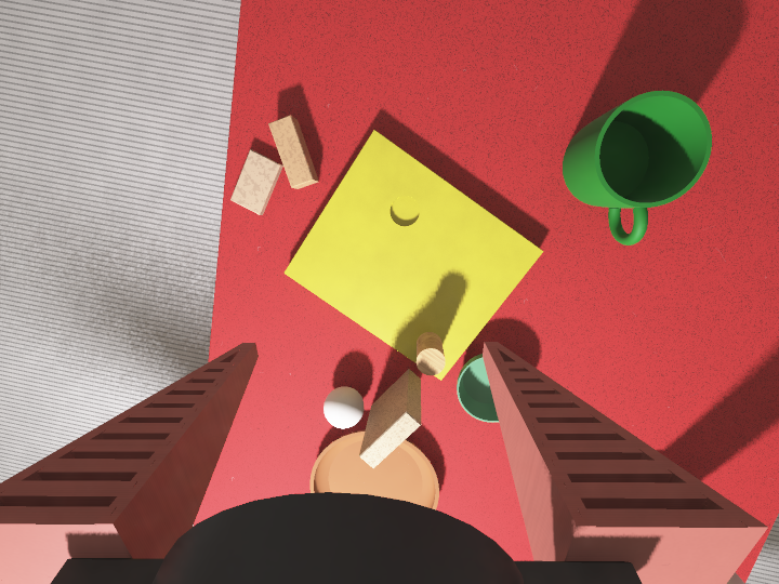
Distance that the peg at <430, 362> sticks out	4.8 centimeters
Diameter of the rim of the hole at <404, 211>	2.9 centimeters
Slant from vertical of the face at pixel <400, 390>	0°
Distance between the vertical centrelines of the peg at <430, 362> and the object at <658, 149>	24.0 centimeters
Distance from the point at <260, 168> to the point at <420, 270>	18.6 centimeters
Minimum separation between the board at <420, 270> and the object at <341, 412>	6.2 centimeters
